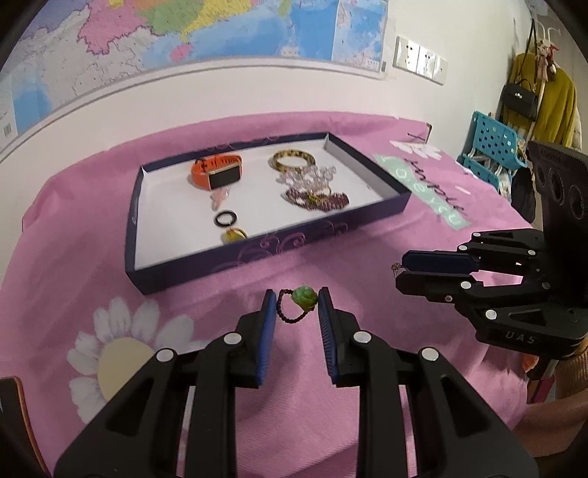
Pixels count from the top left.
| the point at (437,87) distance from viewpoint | 18.8 inches |
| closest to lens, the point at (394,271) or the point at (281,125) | The point at (394,271) |
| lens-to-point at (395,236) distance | 9.0 inches |
